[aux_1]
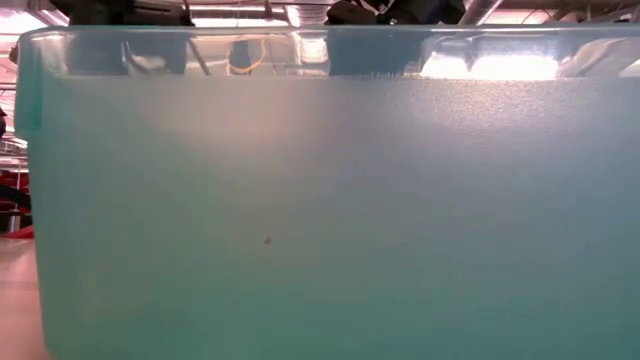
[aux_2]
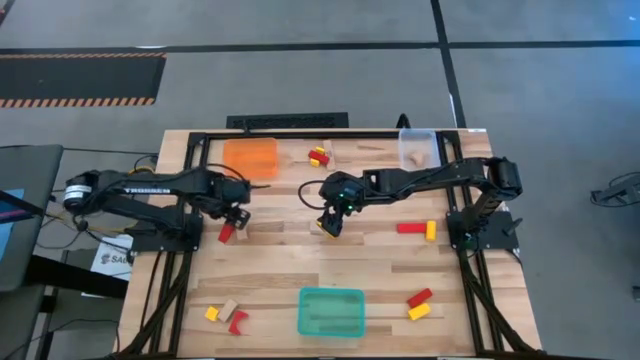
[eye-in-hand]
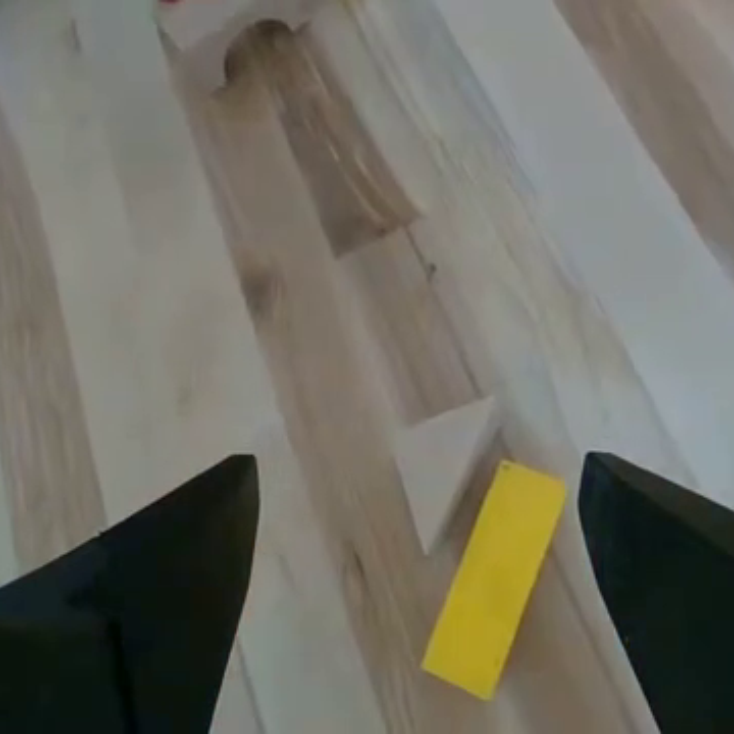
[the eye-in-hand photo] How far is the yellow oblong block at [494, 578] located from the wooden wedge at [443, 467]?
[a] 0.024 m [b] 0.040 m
b
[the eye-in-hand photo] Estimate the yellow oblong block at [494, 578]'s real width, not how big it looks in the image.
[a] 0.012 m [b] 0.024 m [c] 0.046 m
b
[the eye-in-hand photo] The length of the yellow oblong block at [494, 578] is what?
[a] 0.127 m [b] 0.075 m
b
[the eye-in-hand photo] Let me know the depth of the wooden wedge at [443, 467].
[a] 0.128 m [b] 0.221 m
b
